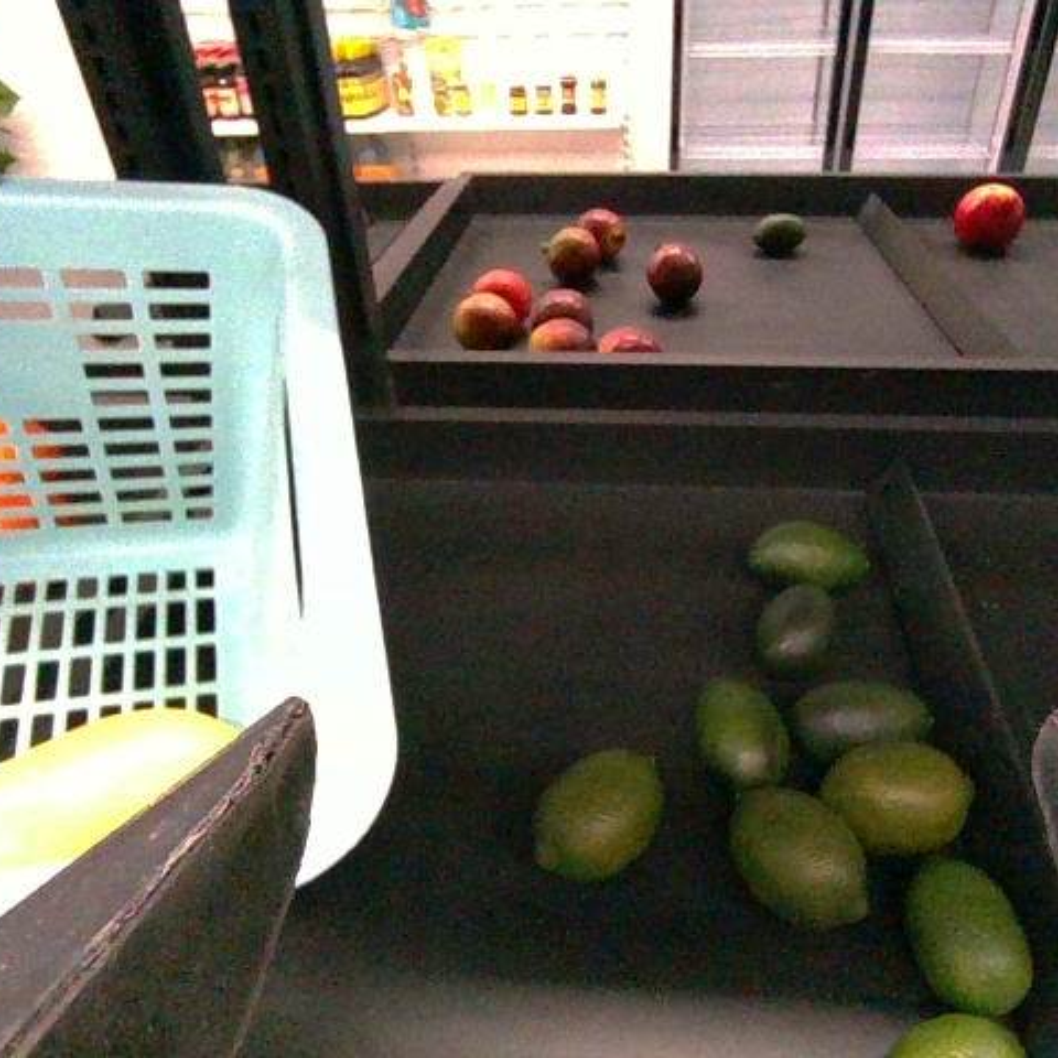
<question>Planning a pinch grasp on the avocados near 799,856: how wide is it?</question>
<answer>6.7 cm</answer>
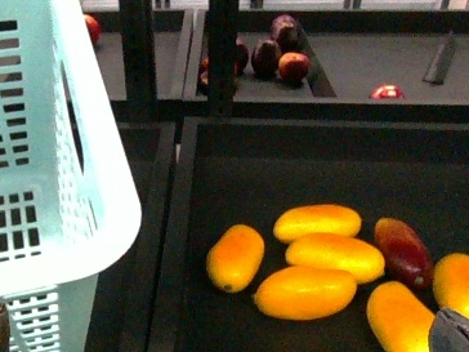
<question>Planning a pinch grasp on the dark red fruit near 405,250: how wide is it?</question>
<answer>5.2 cm</answer>
